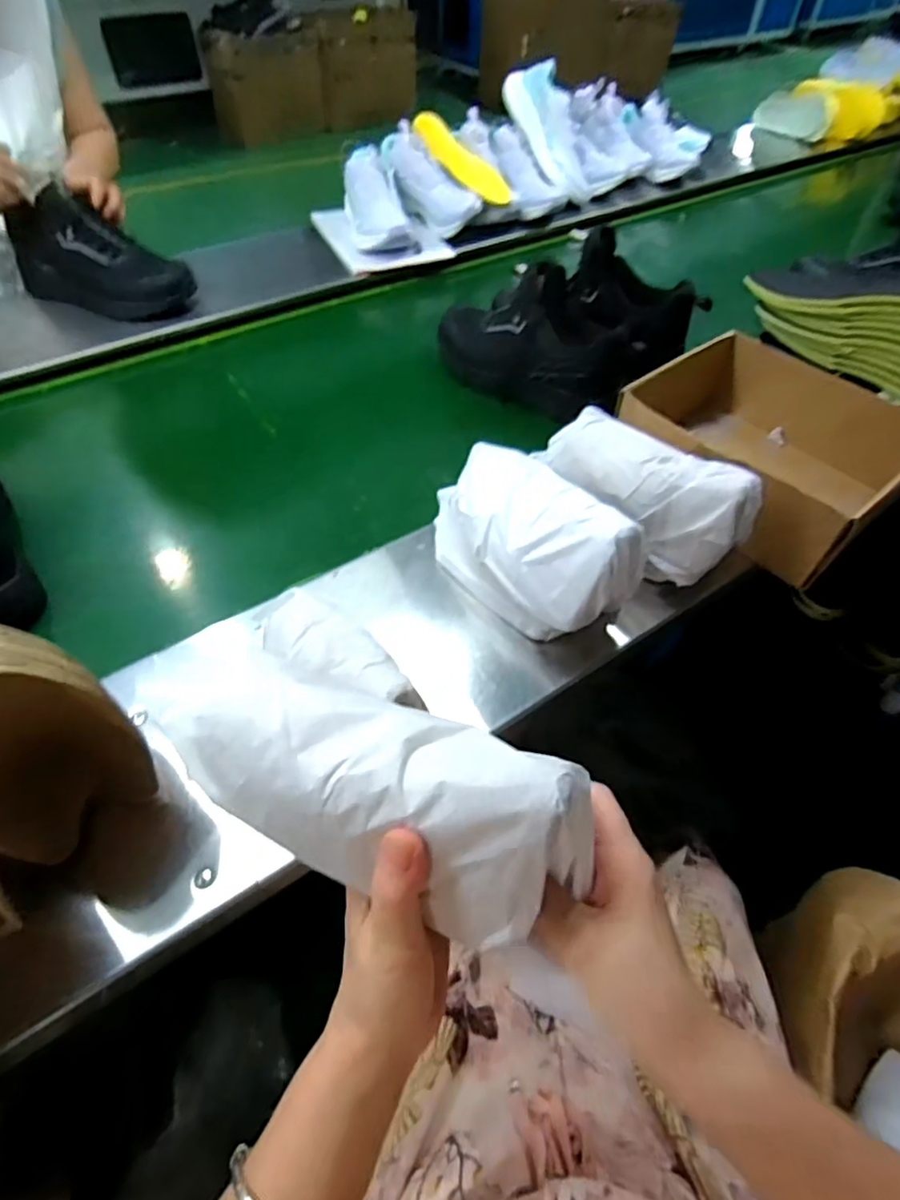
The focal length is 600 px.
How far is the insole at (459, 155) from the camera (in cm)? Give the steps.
Edge pixels: (414, 117), (508, 205)
Actual size parallel to the image plane ≈ 23.4 cm
Apparent size = √((508 − 414)² + (205 − 117)²) = 129 px
Distance = focal length × actual size / apparent size = 600 × 23.4 / 129 = 108.8 cm
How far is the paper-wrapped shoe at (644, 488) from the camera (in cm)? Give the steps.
Edge pixels: (586, 407), (723, 558)
Actual size parallel to the image plane ≈ 20.1 cm
Apparent size = √((723 − 586)² + (558 − 407)²) = 204 px
Distance = focal length × actual size / apparent size = 600 × 20.1 / 204 = 59.1 cm
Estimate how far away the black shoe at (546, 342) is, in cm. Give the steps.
Edge pixels: (438, 342), (630, 343)
Actual size parallel to the image plane ≈ 25.4 cm
Apparent size = √((630 − 438)² + (343 − 342)²) = 192 px
Distance = focal length × actual size / apparent size = 600 × 25.4 / 192 = 79.4 cm
